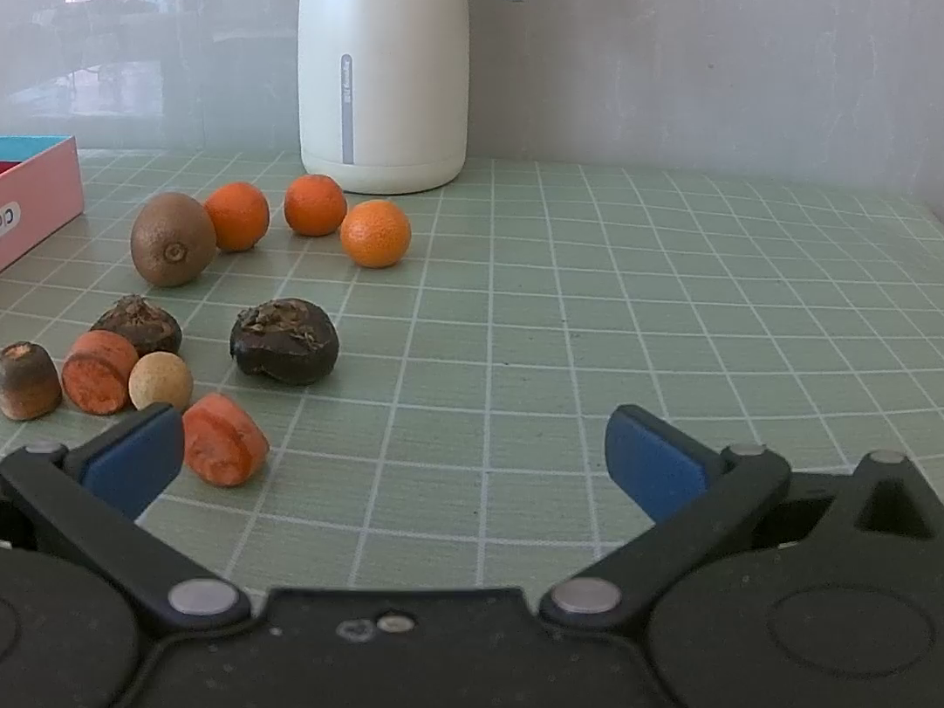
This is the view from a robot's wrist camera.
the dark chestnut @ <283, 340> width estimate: 4.5 cm
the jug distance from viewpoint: 42.6 cm
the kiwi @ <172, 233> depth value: 32.9 cm
